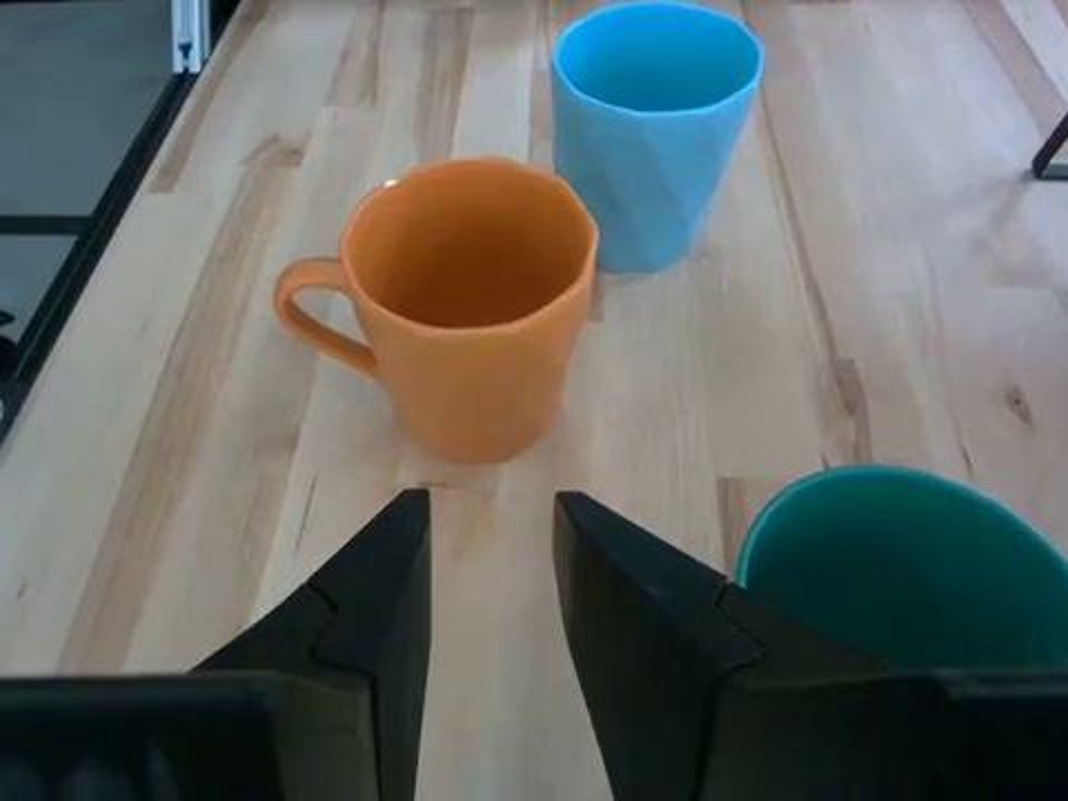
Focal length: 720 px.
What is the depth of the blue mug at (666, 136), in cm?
30.1
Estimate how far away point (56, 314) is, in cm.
37.4
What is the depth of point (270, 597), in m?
0.278
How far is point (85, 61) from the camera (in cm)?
204.3
